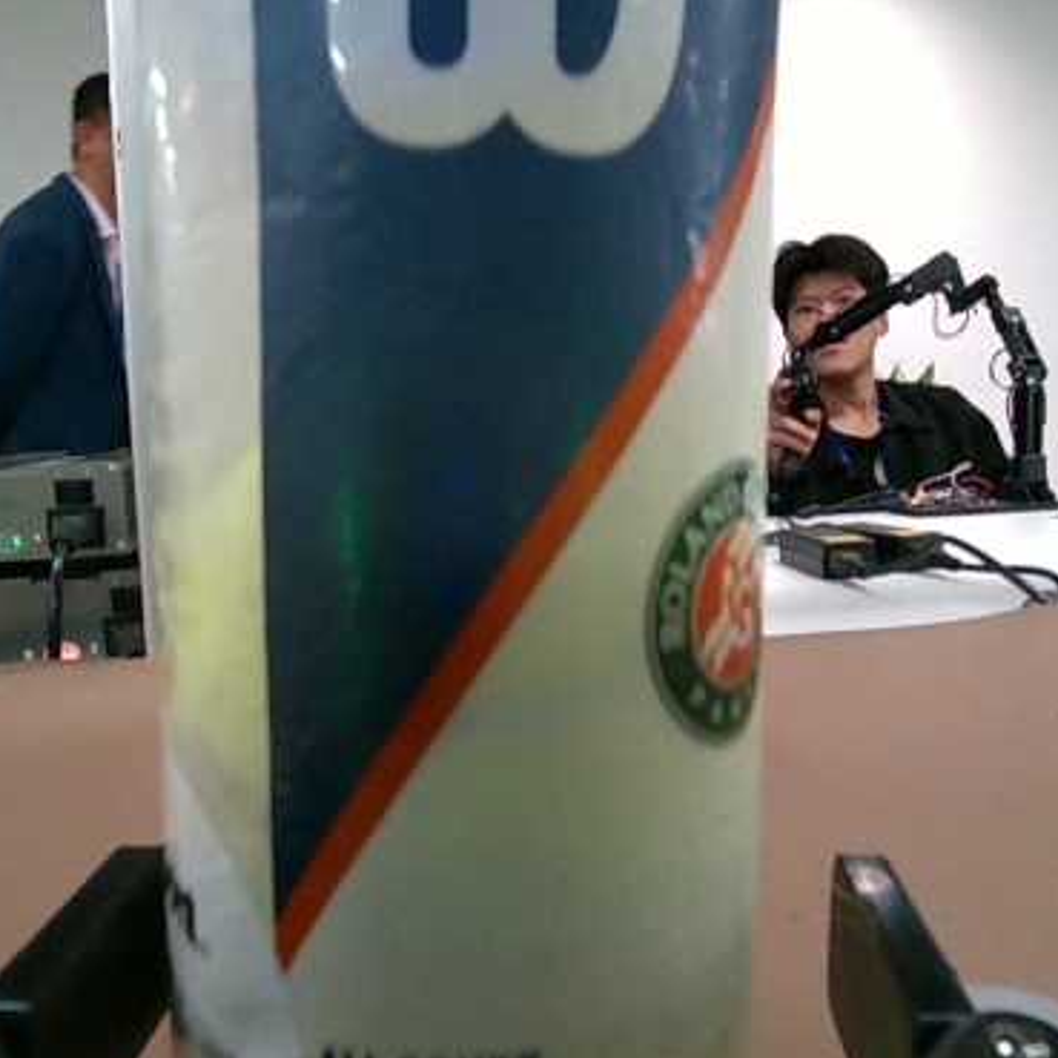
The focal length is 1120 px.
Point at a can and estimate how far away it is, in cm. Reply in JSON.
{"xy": [442, 50], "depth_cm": 9.7}
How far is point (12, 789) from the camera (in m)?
0.403
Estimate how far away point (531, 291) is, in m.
0.101
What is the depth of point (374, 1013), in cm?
10.8
